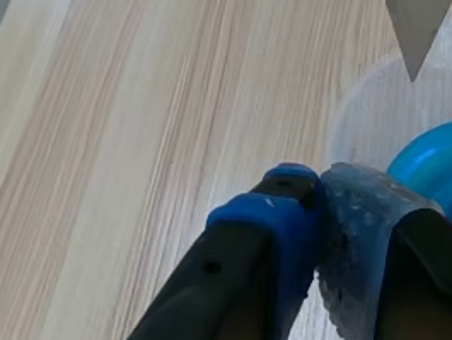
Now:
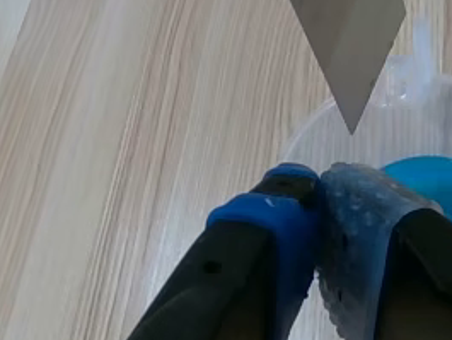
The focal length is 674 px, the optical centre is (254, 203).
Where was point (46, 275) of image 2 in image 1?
[96, 231]
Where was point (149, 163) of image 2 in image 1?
[198, 125]
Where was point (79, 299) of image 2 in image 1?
[128, 255]
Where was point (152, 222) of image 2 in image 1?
[200, 182]
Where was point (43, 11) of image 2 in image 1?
out of view
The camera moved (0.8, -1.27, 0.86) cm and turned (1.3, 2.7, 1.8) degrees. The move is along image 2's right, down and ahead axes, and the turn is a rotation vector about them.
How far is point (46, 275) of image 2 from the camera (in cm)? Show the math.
Same point in image 1: (96, 231)
Lens distortion: small
Without the rotation = (96, 231) rotated by (-1.3, -2.7, -1.8) degrees = (63, 252)
Shift in y = 252 - 275 = -23 px
Pixels from centre = 252 - 203 = 49 px
Depth = (focal length × move down - pixels from centre × move ahead) / shift = (674 × (-1.27) - 49 × 0.86) / (-23) = (-855.98 - 42.14) / (-23) = -898.12 / (-23) = 39.0 cm
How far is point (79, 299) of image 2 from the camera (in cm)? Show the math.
Same point in image 1: (128, 255)
Lens distortion: small
Without the rotation = (128, 255) rotated by (-1.3, -2.7, -1.8) degrees = (96, 275)
Shift in y = 275 - 299 = -24 px
Pixels from centre = 275 - 203 = 72 px
Depth = (focal length × move down - pixels from centre × move ahead) / shift = (674 × (-1.27) - 72 × 0.86) / (-24) = (-855.98 - 61.92) / (-24) = -917.9 / (-24) = 38.2 cm
